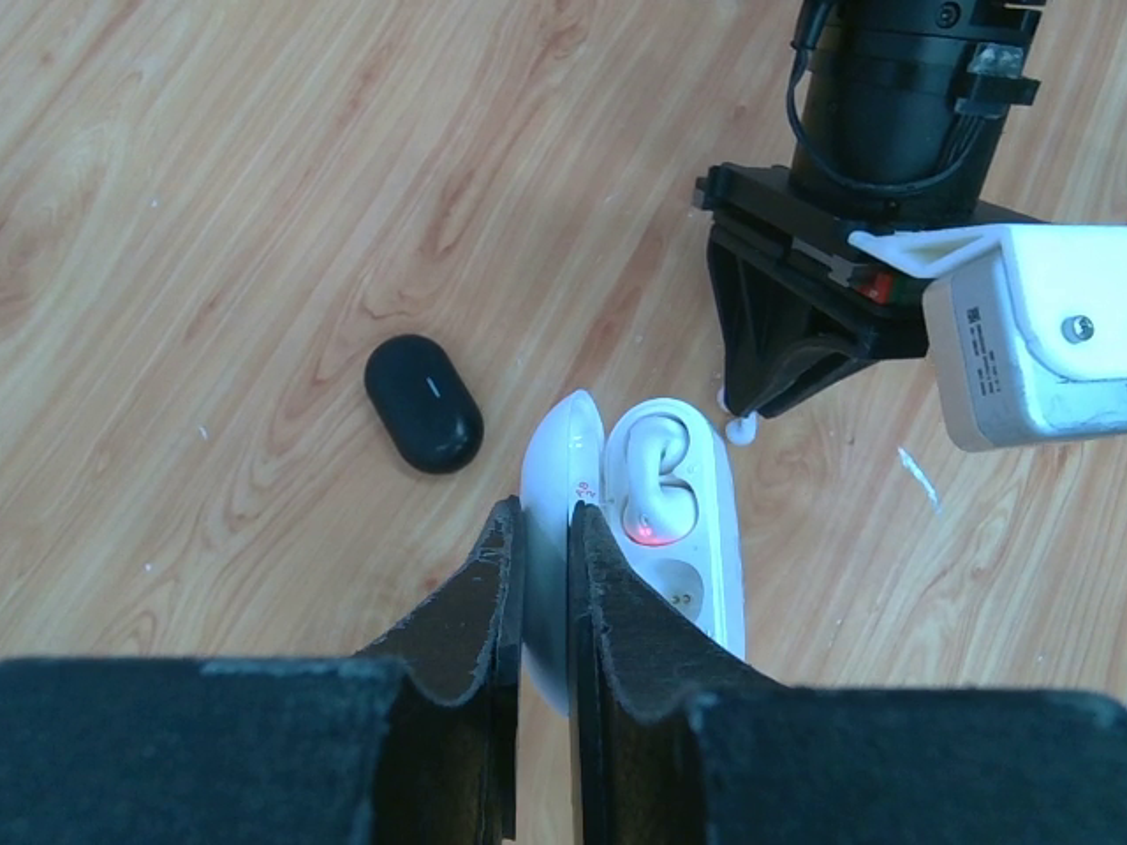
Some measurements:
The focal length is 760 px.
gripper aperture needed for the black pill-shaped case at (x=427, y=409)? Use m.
Roughly 0.039m
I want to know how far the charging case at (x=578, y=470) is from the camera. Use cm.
Roughly 14.5cm
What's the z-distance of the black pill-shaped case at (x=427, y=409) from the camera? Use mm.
Roughly 328mm
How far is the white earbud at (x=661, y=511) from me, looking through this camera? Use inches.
Roughly 5.9in
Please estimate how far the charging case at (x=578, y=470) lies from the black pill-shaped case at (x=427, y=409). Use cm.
Roughly 19.3cm
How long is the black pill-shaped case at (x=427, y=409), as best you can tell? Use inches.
Roughly 2.6in
